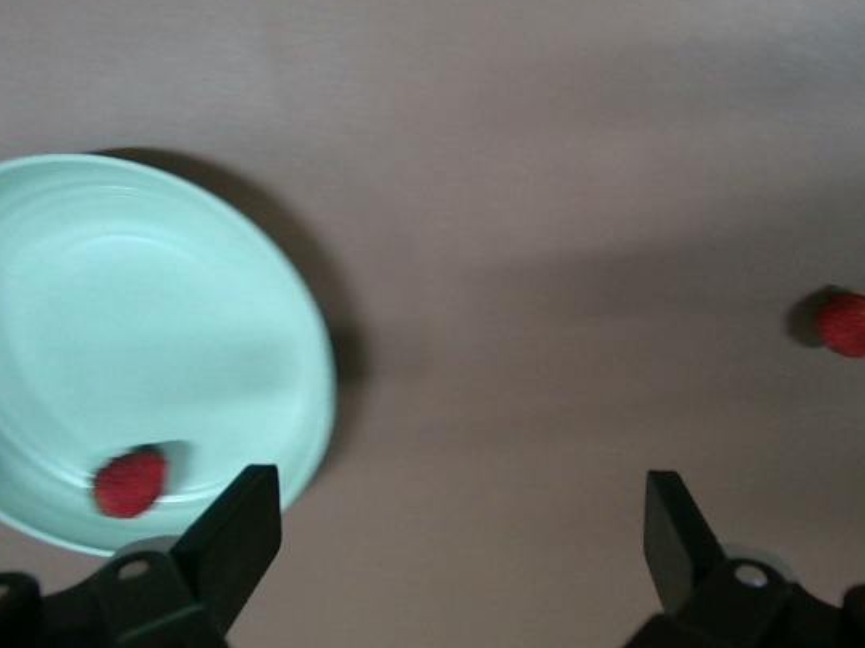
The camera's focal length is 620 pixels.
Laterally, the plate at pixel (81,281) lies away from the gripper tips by 7.3 inches left.
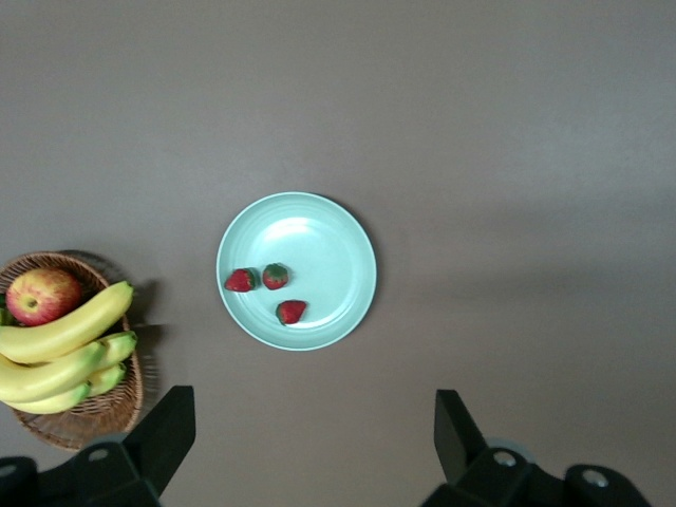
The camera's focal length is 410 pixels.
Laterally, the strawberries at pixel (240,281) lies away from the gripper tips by 4.5 inches left.
